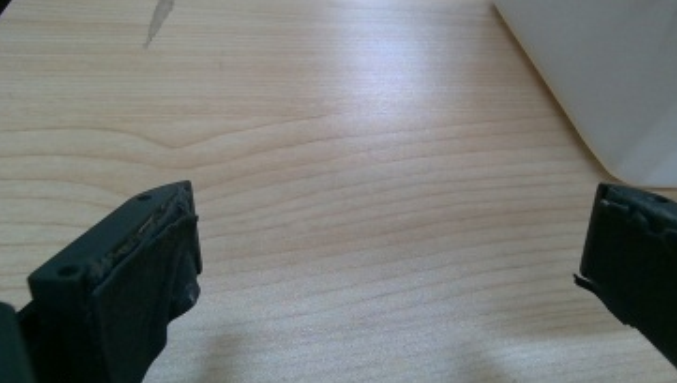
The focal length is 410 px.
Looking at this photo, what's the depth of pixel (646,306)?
Looks like 7.4 centimetres.
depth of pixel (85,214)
Maybe 12.9 centimetres.
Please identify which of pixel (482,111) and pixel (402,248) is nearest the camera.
That's pixel (402,248).
